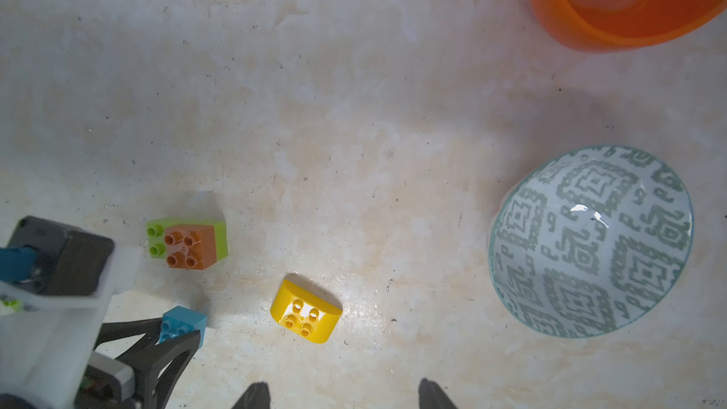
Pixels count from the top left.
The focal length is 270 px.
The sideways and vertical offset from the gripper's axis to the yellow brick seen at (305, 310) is 3.7 centimetres left and 7.9 centimetres down.
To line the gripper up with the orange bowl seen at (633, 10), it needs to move 18.7 centimetres right.
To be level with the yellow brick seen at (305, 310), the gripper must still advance 12.2 centimetres.
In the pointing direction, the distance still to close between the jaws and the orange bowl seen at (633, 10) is 15.8 centimetres.
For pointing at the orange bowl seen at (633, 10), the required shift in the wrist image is up.
